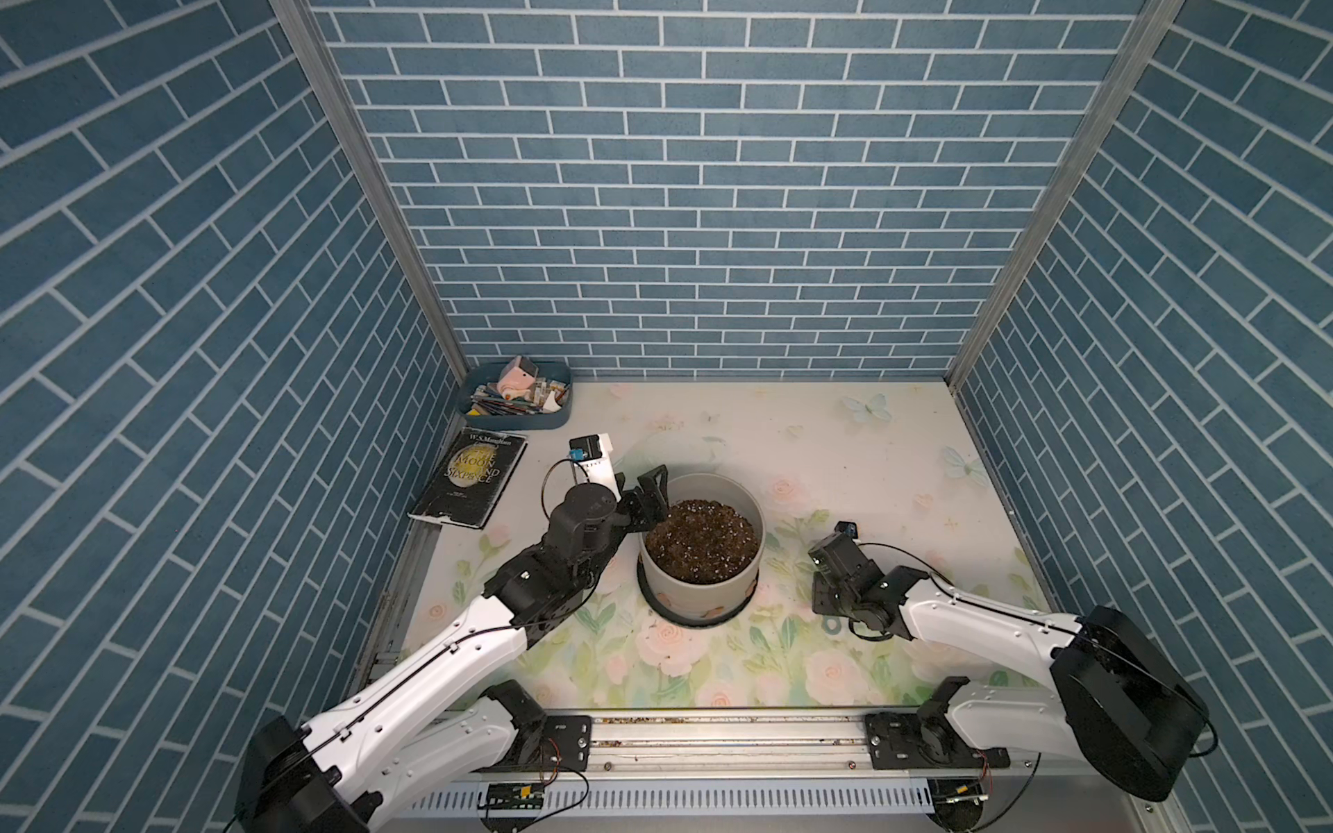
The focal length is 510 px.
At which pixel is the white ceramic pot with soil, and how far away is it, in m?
(705, 561), 0.827 m
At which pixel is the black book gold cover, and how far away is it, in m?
(471, 476), 1.035 m
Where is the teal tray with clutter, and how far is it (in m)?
(518, 391), 1.130 m
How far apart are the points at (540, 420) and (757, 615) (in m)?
0.614
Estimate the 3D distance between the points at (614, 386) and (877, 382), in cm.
66.0
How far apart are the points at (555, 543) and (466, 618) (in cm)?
10.8
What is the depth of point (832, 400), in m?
1.214
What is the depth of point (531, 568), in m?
0.559
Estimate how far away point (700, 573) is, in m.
0.818
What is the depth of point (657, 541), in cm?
85.5
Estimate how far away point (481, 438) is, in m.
1.099
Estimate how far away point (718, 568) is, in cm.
81.9
